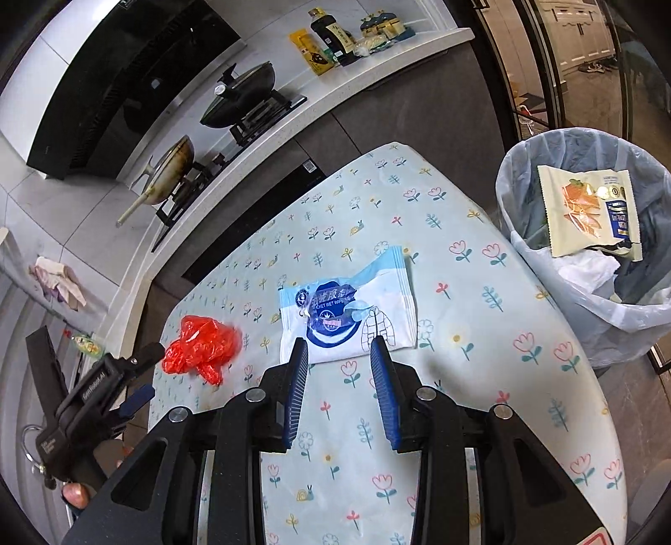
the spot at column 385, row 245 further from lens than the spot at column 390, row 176 No
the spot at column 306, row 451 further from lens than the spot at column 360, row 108 No
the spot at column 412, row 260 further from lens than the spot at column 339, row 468 Yes
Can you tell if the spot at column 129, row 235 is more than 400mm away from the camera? Yes
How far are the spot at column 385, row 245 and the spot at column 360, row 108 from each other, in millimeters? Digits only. 522
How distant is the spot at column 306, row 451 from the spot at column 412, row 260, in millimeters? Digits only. 189
